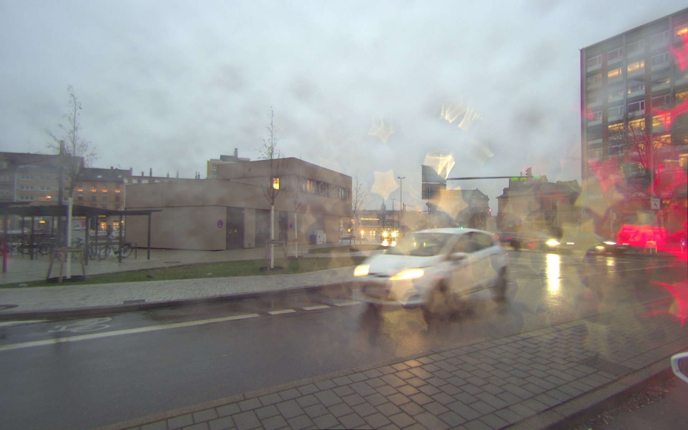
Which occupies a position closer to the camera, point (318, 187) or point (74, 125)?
point (74, 125)

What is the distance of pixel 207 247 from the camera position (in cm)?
2314

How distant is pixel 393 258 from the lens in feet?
22.1

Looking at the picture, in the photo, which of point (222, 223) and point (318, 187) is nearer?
point (222, 223)

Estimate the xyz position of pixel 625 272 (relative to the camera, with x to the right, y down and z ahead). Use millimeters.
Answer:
(19599, 3708, 24822)

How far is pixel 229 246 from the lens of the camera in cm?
2418

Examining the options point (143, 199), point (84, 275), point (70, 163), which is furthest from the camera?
point (143, 199)

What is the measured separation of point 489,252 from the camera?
290 inches

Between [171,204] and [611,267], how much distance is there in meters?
31.5

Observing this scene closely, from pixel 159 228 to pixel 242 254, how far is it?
863cm

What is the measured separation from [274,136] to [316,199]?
852 inches

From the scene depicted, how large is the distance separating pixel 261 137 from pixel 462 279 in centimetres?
952

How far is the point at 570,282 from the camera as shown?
30.0ft

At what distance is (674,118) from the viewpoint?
33.6 ft

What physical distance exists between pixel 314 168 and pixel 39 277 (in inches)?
991

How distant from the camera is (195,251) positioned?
2253 centimetres

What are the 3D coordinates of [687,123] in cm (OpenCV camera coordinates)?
(974, -260, 1010)

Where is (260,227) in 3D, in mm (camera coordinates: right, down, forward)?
(-6749, 759, 27562)

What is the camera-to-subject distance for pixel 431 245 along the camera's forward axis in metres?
6.48

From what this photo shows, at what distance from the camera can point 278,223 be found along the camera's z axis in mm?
29910

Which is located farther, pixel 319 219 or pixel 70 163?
pixel 319 219

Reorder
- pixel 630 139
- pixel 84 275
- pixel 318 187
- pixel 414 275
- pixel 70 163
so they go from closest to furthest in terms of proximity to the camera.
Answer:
pixel 414 275 → pixel 70 163 → pixel 84 275 → pixel 318 187 → pixel 630 139

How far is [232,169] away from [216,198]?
1161cm
